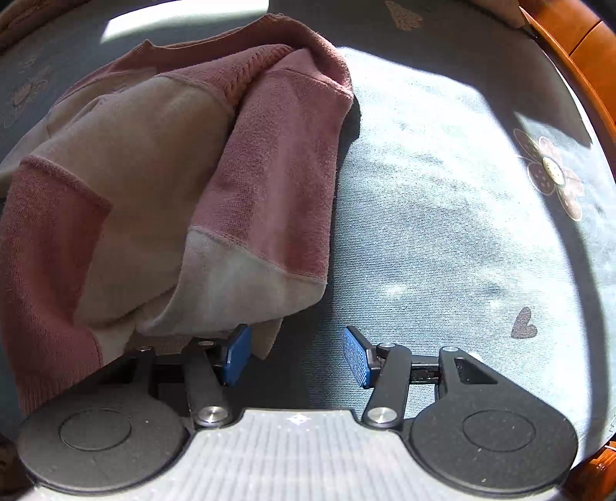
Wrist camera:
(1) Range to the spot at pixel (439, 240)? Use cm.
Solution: 25.0 cm
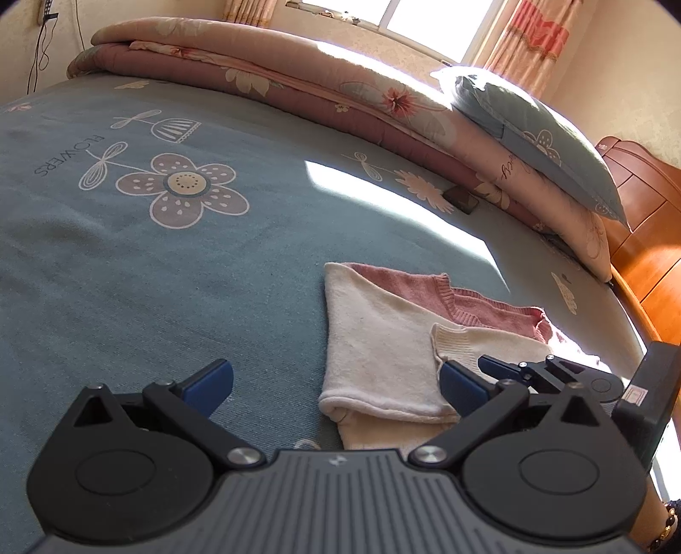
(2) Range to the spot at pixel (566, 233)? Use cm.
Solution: 77.7 cm
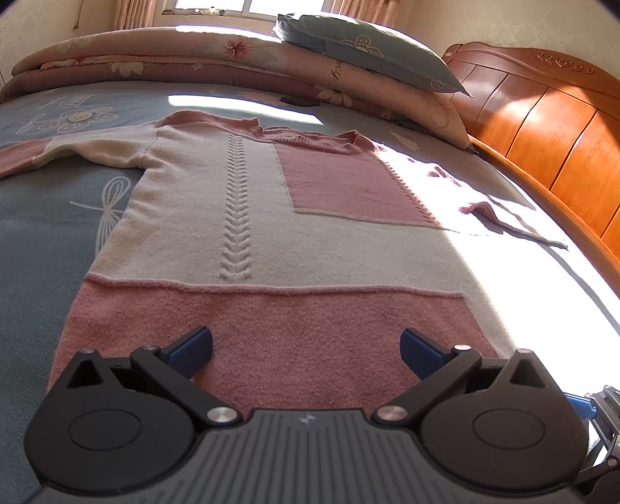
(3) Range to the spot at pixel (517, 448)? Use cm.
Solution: 3.7 cm
